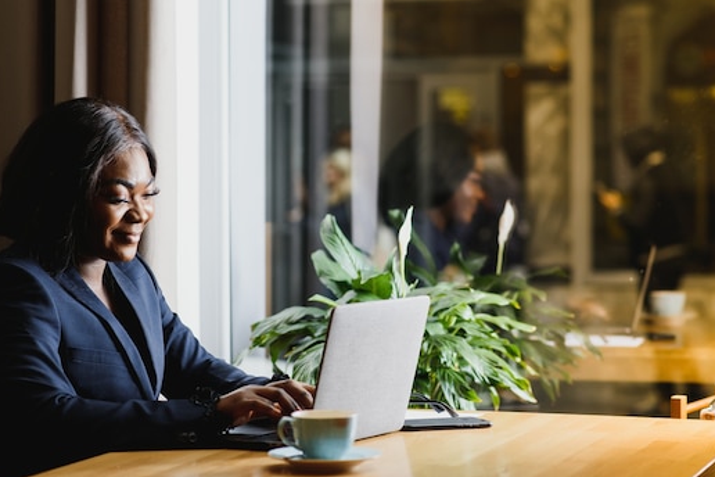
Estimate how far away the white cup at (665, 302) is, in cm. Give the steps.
Opposite edges: (650, 301), (685, 301)
True span ≈ 9.6 cm
Span in the image = 685 - 650 = 35 px
Focal length ≈ 1260 px
Depth = focal length · true span / span in the image = 1260 · 9.6 / 35 = 345.6 cm
